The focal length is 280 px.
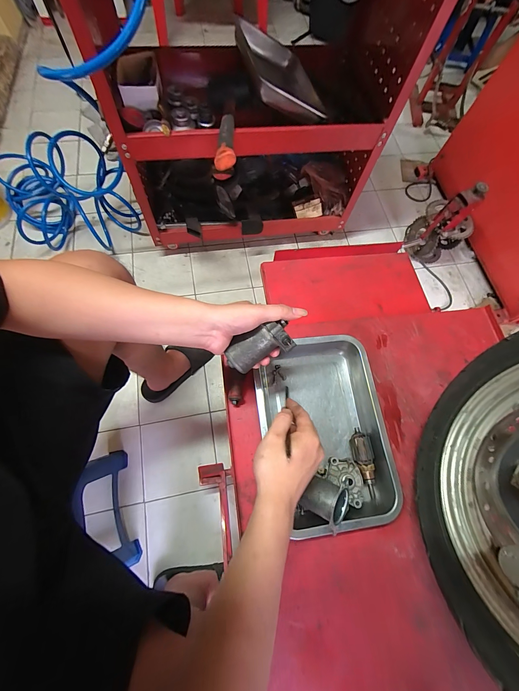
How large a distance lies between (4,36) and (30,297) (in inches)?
72.15

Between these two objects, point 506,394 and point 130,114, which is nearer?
point 506,394

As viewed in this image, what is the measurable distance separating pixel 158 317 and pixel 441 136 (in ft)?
5.498

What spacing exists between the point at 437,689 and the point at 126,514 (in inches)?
26.34

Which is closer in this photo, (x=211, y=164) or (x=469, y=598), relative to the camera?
(x=469, y=598)

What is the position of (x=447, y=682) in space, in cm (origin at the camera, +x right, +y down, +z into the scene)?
(26.8, 48.0, 39.8)

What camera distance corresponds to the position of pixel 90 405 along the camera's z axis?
44.7 centimetres

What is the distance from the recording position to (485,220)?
1.030 metres

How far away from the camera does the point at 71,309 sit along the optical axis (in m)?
0.314

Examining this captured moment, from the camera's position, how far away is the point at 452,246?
40.27 inches

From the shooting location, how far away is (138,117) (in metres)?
0.656

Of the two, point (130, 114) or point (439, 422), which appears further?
point (130, 114)

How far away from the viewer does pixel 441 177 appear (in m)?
1.167

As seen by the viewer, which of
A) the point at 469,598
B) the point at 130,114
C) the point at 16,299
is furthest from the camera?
the point at 130,114

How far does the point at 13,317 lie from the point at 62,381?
0.335ft

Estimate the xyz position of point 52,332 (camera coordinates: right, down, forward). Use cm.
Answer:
(-24.0, -1.5, 32.4)

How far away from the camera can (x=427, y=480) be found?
440 mm

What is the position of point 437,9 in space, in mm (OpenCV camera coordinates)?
(341, -646, 537)

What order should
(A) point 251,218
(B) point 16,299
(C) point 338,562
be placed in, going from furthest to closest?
(A) point 251,218, (C) point 338,562, (B) point 16,299

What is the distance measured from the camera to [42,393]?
380 mm

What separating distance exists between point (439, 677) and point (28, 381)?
27.76 inches

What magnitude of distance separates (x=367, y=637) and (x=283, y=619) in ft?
0.412

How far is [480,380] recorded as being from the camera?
1.380 feet
